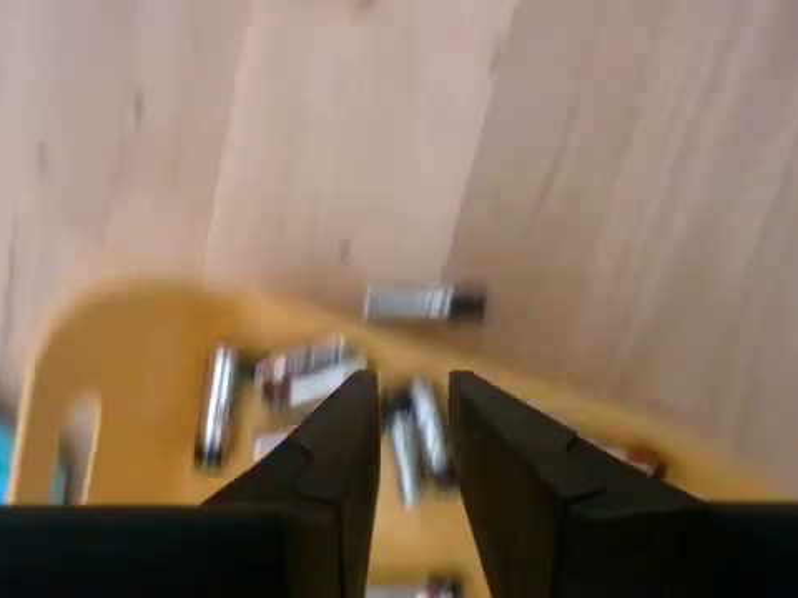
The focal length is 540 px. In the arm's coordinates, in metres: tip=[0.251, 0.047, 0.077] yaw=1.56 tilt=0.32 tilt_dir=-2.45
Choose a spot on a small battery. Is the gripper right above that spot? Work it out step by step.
Small battery: pixel (454, 304)
Going straight down, the gripper lands at: (453, 330)
Gap right in the image ≈ 0.001 m
Gap up in the image ≈ 0.010 m
Image right, in the arm's axes = (cos(yaw), sin(yaw)) = (cos(1.56), sin(1.56)) = (0.011, 1.000)
Image up, in the arm's axes = (-sin(yaw), cos(yaw)) = (-1.000, 0.011)
Move = gap right × image right + gap up × image up = 0.001 × (0.011, 1.000) + 0.010 × (-1.000, 0.011) = (-0.010, 0.001) m
Target = tip + move = (0.251, 0.047) + (-0.010, 0.001) = (0.241, 0.048) m
Distance to move = √((-0.010)² + 0.001²) = 0.010 m
Lined up (within 0.02 m)? 0.010 < 0.02, so yes
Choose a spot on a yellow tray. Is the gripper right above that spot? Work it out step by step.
Yellow tray: pixel (128, 343)
Going straight down, the gripper lands at: (453, 330)
Gap right in the image ≈ -0.108 m
Gap up in the image ≈ -0.001 m
Image right, in the arm's axes = (cos(yaw), sin(yaw)) = (cos(1.56), sin(1.56)) = (0.011, 1.000)
Image up, in the arm's axes = (-sin(yaw), cos(yaw)) = (-1.000, 0.011)
Move = gap right × image right + gap up × image up = -0.108 × (0.011, 1.000) + (-0.001) × (-1.000, 0.011) = (0.000, -0.108) m
Target = tip + move = (0.251, 0.047) + (0.000, -0.108) = (0.251, -0.061) m
Distance to move = √(0.000² + (-0.108)²) = 0.108 m
Lined up (within 0.02 m)? 0.108 ≥ 0.02, so no
